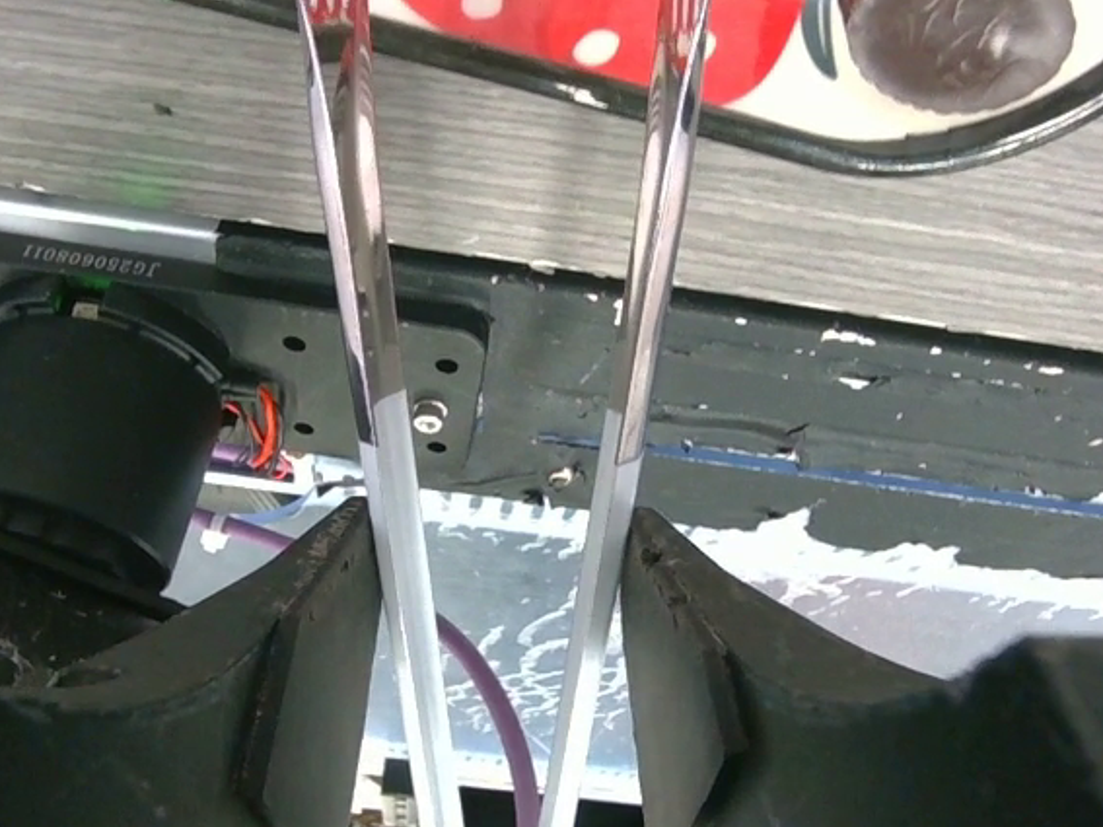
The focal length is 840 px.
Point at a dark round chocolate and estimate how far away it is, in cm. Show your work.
Location: (960, 14)
Endpoints: (847, 29), (1074, 29)
Size in the image = 1074 - 847 = 227 px
Real size ≈ 3.4 cm
Depth = focal length × real size / size in the image = 840 × 3.4 / 227 = 12.6 cm
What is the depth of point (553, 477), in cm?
27.0
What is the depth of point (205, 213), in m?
0.20
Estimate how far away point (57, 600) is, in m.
0.16
